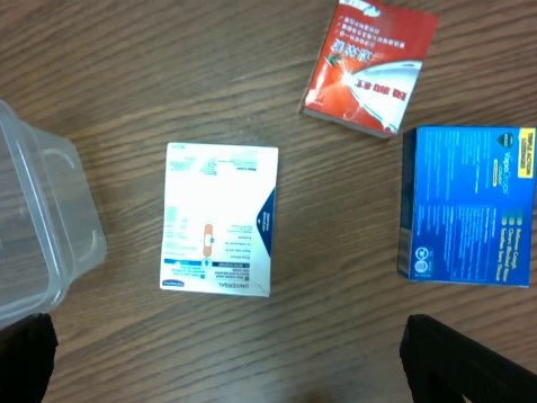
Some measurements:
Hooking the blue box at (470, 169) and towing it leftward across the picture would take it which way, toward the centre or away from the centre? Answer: toward the centre
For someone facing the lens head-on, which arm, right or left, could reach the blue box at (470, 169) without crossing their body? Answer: left
